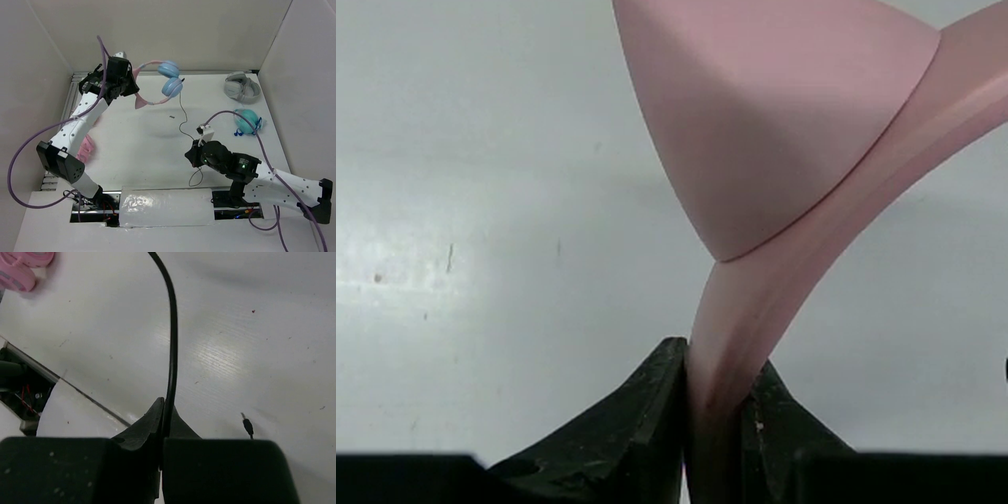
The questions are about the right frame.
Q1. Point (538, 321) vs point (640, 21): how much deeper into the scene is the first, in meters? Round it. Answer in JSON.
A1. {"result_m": 0.31}

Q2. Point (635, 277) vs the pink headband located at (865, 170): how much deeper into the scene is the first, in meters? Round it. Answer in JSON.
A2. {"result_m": 0.34}

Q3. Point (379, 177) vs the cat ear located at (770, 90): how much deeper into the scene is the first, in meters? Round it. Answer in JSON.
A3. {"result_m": 0.30}

